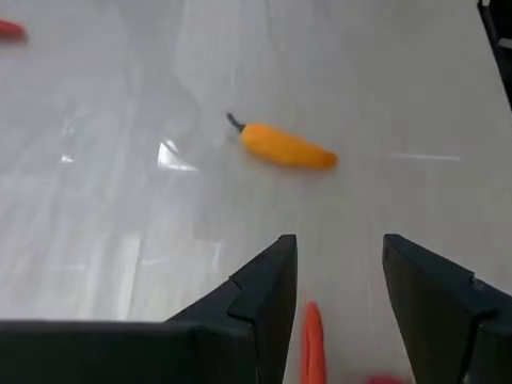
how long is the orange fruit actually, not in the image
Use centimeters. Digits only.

5.6

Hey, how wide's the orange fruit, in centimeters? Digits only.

1.7

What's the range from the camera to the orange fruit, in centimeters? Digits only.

18.8

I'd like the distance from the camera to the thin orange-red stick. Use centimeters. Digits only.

15.6

